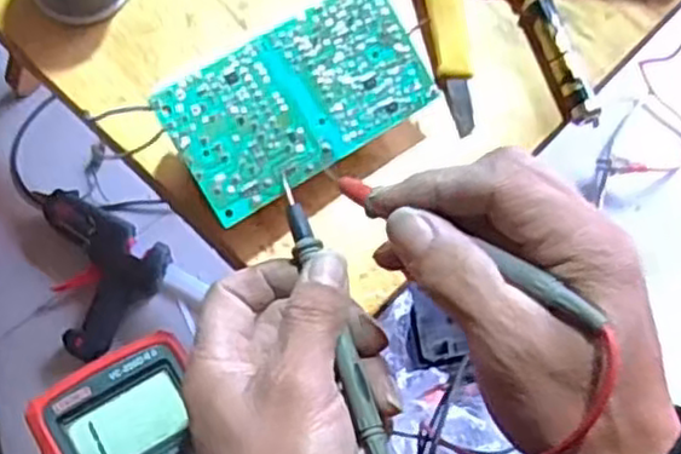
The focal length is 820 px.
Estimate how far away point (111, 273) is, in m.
0.92
